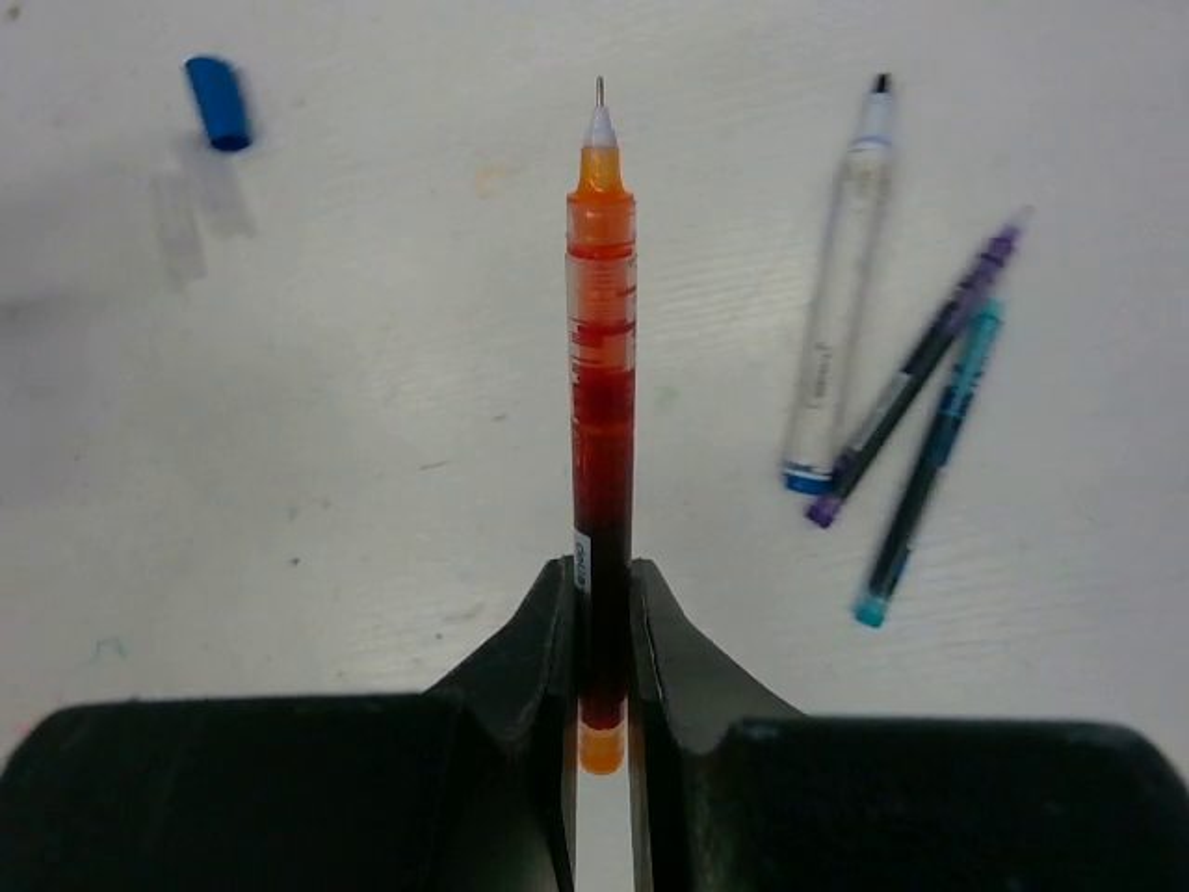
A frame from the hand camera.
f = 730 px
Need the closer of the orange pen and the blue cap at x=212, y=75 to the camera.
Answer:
the orange pen
